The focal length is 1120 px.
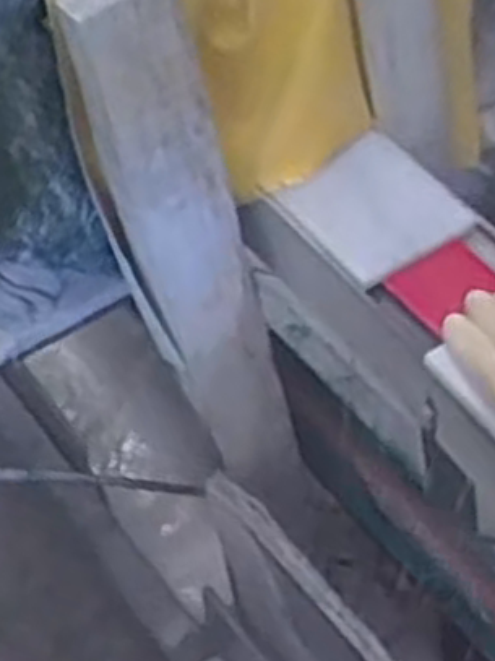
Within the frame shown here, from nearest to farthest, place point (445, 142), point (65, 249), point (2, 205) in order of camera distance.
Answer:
point (2, 205), point (65, 249), point (445, 142)

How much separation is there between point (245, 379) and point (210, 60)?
0.778 ft

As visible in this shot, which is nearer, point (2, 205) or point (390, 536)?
point (2, 205)

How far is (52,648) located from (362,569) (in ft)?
1.382

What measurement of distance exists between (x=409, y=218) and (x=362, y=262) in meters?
0.053

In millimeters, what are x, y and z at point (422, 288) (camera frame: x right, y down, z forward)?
(118, -27, 774)

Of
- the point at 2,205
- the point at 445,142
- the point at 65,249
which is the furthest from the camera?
the point at 445,142

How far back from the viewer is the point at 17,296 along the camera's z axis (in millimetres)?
802

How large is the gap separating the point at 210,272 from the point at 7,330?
0.155 m

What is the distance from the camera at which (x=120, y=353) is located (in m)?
1.618

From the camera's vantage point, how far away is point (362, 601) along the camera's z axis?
1472mm

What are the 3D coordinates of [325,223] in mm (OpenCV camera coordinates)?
(53, -73, 797)

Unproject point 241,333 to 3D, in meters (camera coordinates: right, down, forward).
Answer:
(-0.005, 0.003, 0.840)

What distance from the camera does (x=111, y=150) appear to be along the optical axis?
2.310 ft

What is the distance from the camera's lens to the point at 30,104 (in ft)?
2.246

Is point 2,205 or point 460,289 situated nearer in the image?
point 2,205

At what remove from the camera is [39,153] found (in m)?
0.693

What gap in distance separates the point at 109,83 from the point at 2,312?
213mm

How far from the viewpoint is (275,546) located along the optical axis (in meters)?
0.825

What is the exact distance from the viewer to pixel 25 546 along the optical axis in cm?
149.6

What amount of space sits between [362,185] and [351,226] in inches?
1.61

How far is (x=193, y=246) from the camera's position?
77.2 centimetres
